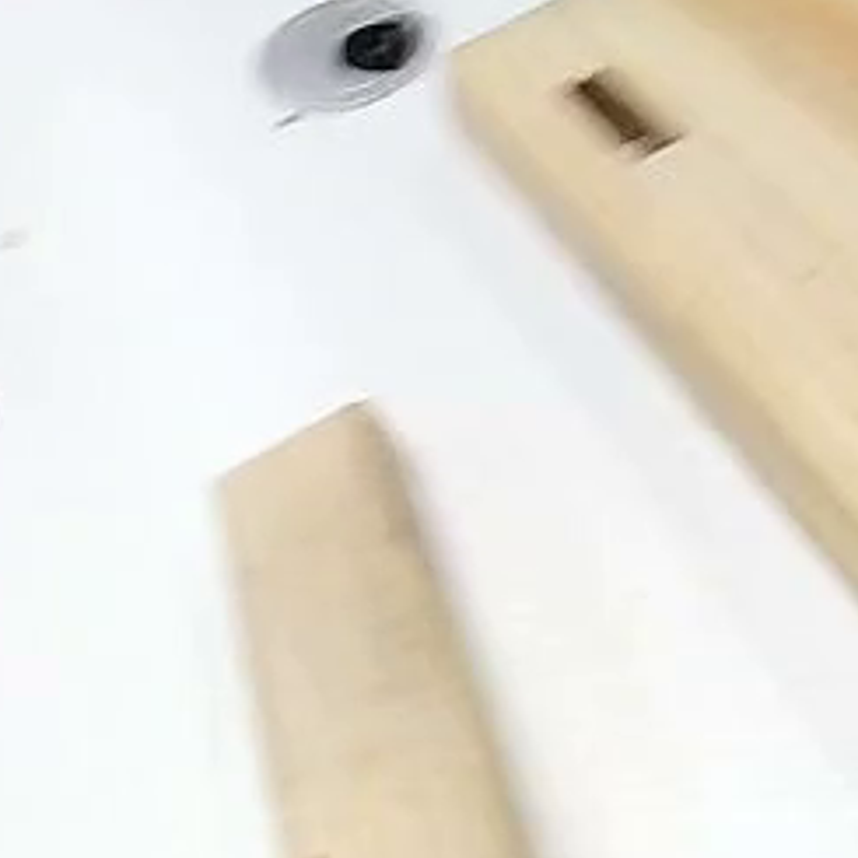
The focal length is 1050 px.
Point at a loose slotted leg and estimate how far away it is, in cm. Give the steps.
Pixel: (404, 845)
Endpoints: (286, 851), (509, 776)
Apparent span = sqrt((509 - 286)^2 + (851 - 776)^2) = 235 px
True span: about 3.9 cm
Distance = focal length * true span / apparent span = 1050 * 3.9 / 235 = 17.4 cm
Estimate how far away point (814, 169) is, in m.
0.244
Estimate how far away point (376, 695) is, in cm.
19.2
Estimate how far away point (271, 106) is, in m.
0.336
